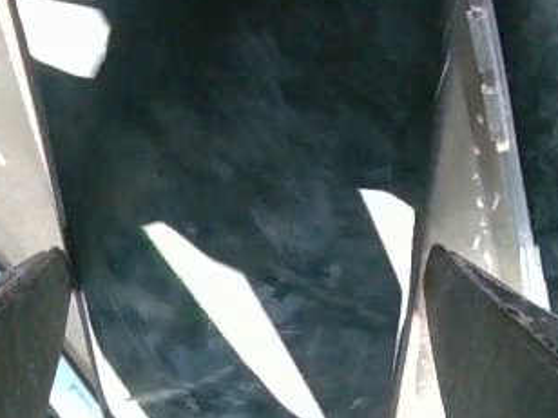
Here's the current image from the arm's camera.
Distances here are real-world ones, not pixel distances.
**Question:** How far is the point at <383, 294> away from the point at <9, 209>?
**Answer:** 9.1 cm

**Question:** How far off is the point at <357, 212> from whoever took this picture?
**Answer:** 13.3 cm

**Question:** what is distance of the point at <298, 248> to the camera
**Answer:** 13.8 cm

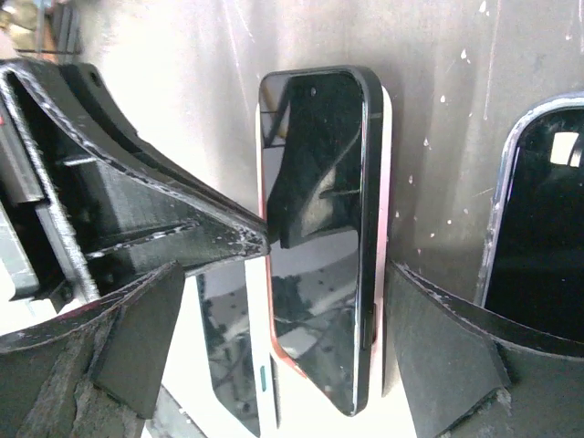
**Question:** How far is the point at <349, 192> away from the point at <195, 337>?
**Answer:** 24.2 cm

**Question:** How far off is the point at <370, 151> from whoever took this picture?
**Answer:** 12.2 cm

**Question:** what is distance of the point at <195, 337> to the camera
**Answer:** 31.7 cm

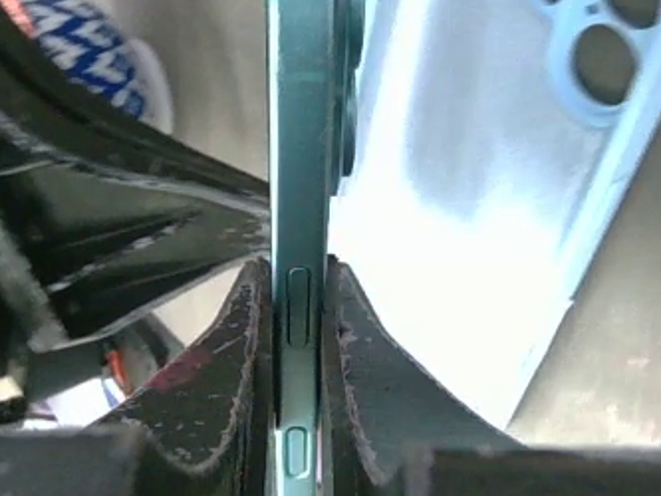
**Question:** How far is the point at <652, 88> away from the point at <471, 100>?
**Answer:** 5.1 cm

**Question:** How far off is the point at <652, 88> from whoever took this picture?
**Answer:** 14.0 cm

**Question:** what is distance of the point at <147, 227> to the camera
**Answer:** 22.6 cm

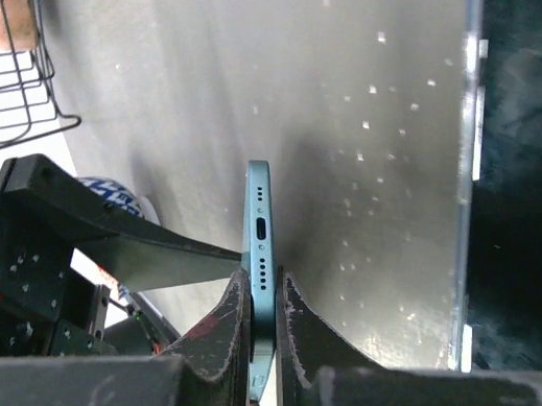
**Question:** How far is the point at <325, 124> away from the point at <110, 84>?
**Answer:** 27.7 cm

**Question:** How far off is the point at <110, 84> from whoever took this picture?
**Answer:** 36.4 cm

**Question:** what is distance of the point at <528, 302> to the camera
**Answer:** 9.5 cm

